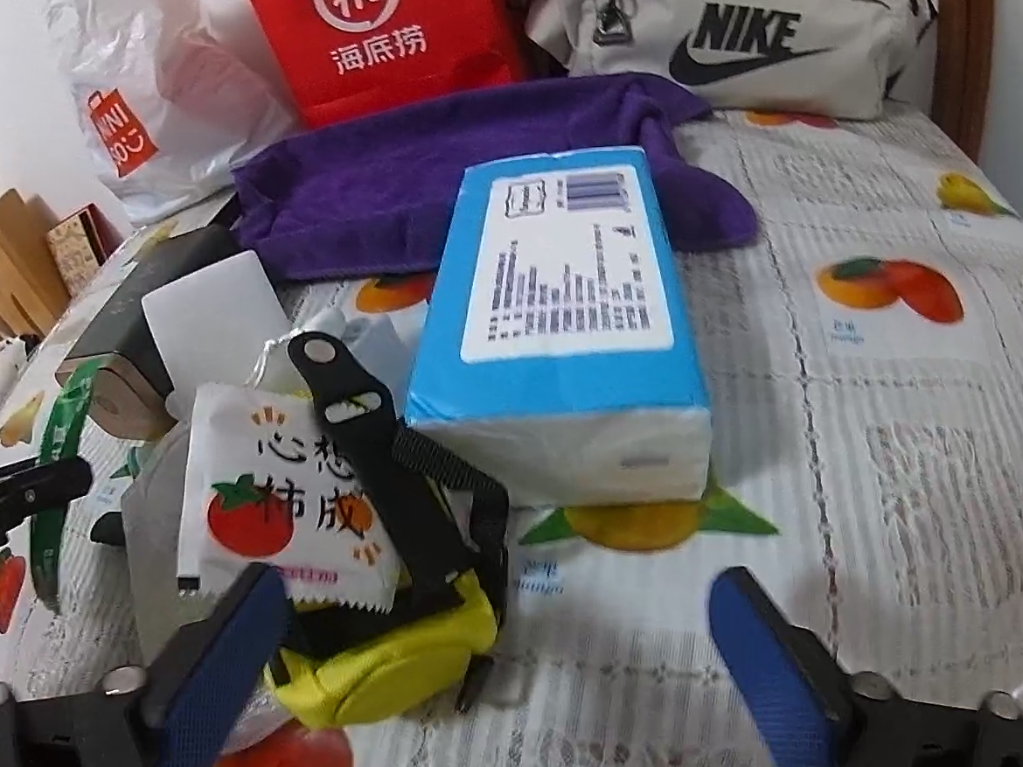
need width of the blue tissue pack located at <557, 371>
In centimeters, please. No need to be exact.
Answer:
Approx. 8 cm
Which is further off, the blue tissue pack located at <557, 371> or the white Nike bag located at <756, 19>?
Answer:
The white Nike bag
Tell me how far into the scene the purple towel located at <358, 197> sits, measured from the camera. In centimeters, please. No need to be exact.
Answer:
Approx. 38 cm
